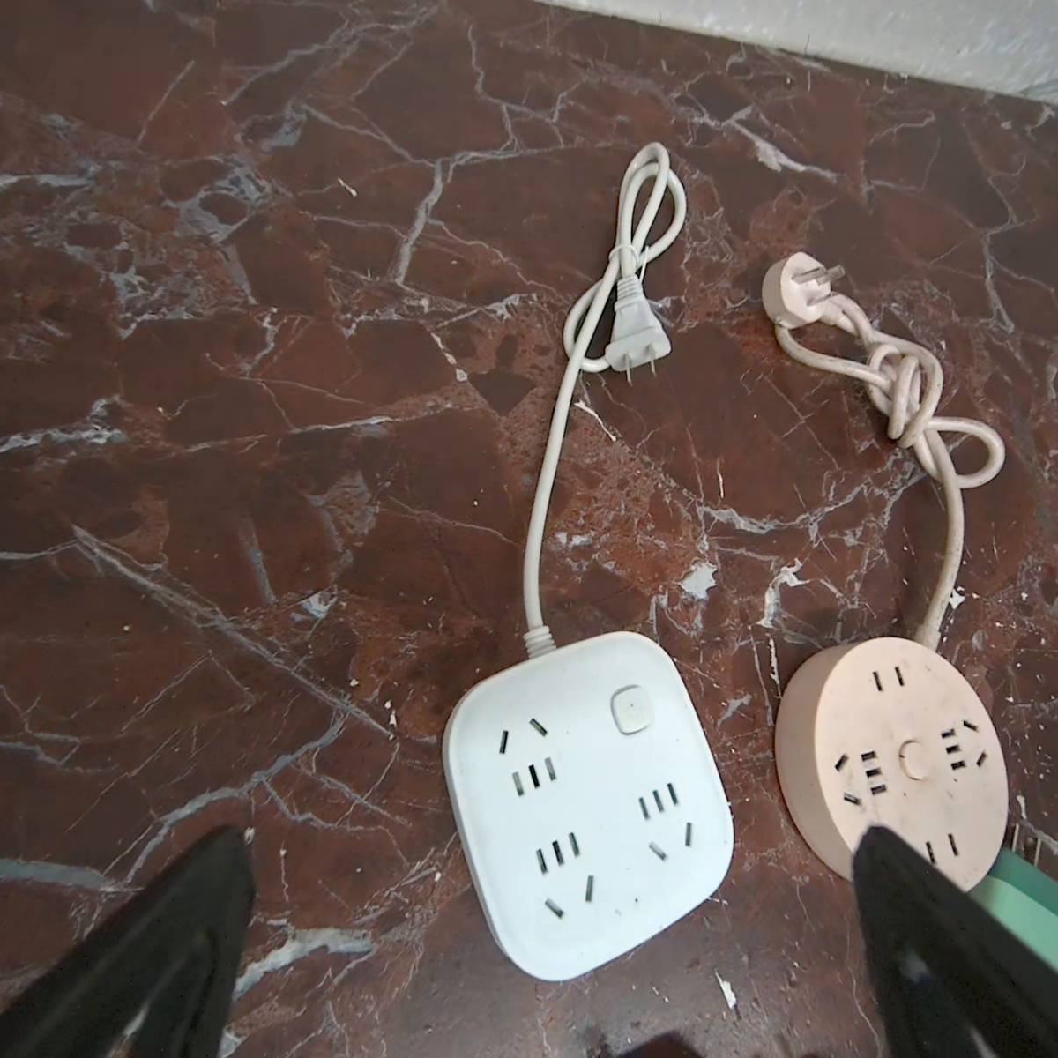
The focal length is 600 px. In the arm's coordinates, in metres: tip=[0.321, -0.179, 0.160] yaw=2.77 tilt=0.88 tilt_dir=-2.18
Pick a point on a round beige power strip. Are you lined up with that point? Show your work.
Round beige power strip: at (890, 755)
Going straight down, the gripper lands at: (455, 822)
Gap right in the image ~ 0.185 m
Gap up in the image ~ 0.021 m
Image right, in the arm's axes = (cos(yaw), sin(yaw)) = (cos(2.77), sin(2.77)) = (-0.932, 0.363)
Image up, in the arm's axes = (-sin(yaw), cos(yaw)) = (-0.363, -0.932)
Move = gap right * image right + gap up * image up = 0.185 * (-0.932, 0.363) + 0.021 * (-0.363, -0.932) = (-0.180, 0.048) m
Target = tip + move = (0.321, -0.179) + (-0.180, 0.048) = (0.141, -0.131) m
Length of the move = sqrt((-0.180)**2 + 0.048**2) = 0.186 m
Lined up (within 0.02 m)? 0.186 >= 0.02, so no
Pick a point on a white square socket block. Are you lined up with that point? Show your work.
White square socket block: at (590, 802)
Going straight down, the gripper lands at: (455, 822)
Gap right in the image ~ 0.048 m
Gap up in the image ~ 0.005 m
Image right, in the arm's axes = (cos(yaw), sin(yaw)) = (cos(2.77), sin(2.77)) = (-0.932, 0.363)
Image up, in the arm's axes = (-sin(yaw), cos(yaw)) = (-0.363, -0.932)
Move = gap right * image right + gap up * image up = 0.048 * (-0.932, 0.363) + 0.005 * (-0.363, -0.932) = (-0.047, 0.013) m
Target = tip + move = (0.321, -0.179) + (-0.047, 0.013) = (0.274, -0.166) m
Length of the move = sqrt((-0.047)**2 + 0.013**2) = 0.049 m
Lined up (within 0.02 m)? 0.049 >= 0.02, so no
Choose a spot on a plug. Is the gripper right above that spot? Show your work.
Plug: at (795, 280)
Going straight down, the gripper lands at: (455, 822)
Gap right in the image ~ 0.170 m
Gap up in the image ~ 0.251 m
Image right, in the arm's axes = (cos(yaw), sin(yaw)) = (cos(2.77), sin(2.77)) = (-0.932, 0.363)
Image up, in the arm's axes = (-sin(yaw), cos(yaw)) = (-0.363, -0.932)
Move = gap right * image right + gap up * image up = 0.170 * (-0.932, 0.363) + 0.251 * (-0.363, -0.932) = (-0.250, -0.172) m
Target = tip + move = (0.321, -0.179) + (-0.250, -0.172) = (0.071, -0.351) m
Length of the move = sqrt((-0.250)**2 + (-0.172)**2) = 0.303 m
Lined up (within 0.02 m)? 0.303 >= 0.02, so no
